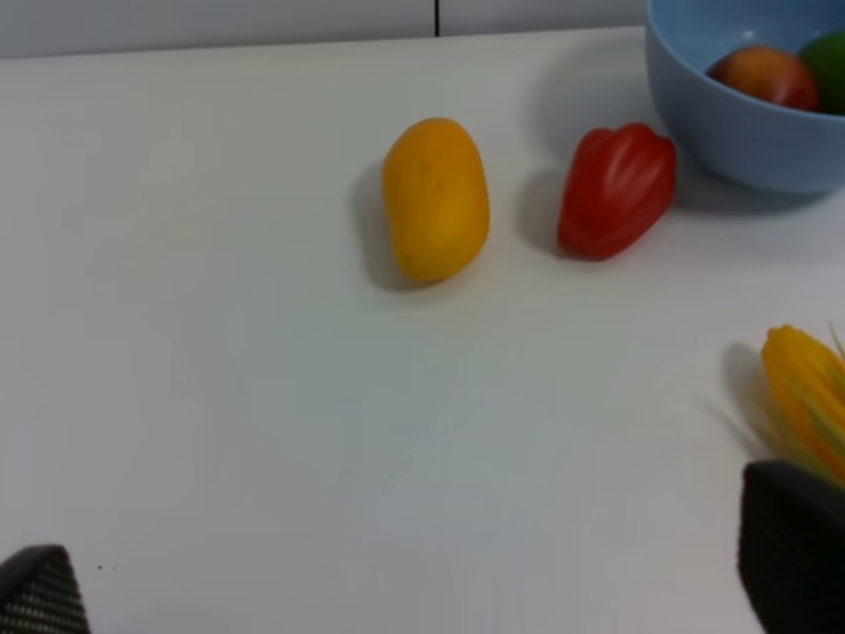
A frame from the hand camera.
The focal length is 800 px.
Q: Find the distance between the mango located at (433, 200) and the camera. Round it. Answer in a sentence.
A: The mango located at (433, 200) is at a depth of 40 cm.
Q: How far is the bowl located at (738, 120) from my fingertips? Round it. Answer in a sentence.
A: The Euclidean distance from the gripper fingertips to the bowl located at (738, 120) is 35 cm.
